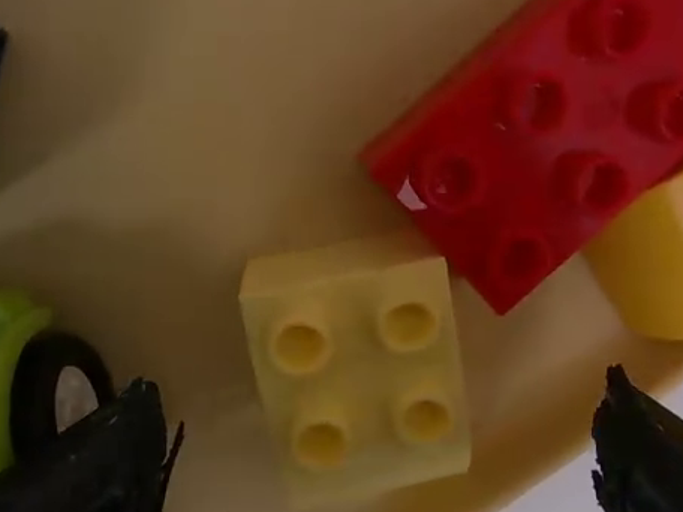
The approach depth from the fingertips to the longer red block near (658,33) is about 0.02 m.
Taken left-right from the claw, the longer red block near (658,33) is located 0.04 m to the right.
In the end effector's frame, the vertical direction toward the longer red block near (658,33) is up.
